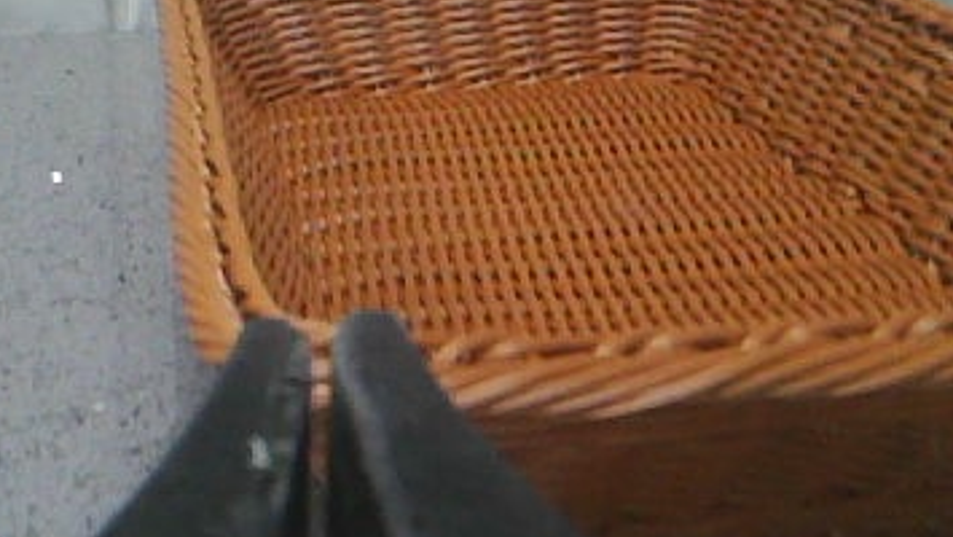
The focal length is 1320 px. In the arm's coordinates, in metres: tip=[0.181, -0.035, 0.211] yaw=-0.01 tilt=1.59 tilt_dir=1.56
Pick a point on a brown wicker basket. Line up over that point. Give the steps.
Brown wicker basket: pixel (634, 347)
Going straight down, the gripper lands: below the image
Gap right in the image: about 0.054 m
Gap up in the image: about 0.090 m
Image right, in the arm's axes = (cos(yaw), sin(yaw)) = (cos(-0.01), sin(-0.01)) = (1.000, -0.010)
Image up, in the arm's axes = (-sin(yaw), cos(yaw)) = (0.010, 1.000)
Move = gap right * image right + gap up * image up = 0.054 * (1.000, -0.010) + 0.090 * (0.010, 1.000) = (0.055, 0.089) m
Target = tip + move = (0.181, -0.035) + (0.055, 0.089) = (0.236, 0.054) m
Distance to move = sqrt(0.055^2 + 0.089^2) = 0.105 m
Lined up before moving (within 0.02 m)? 0.105 >= 0.02, so no
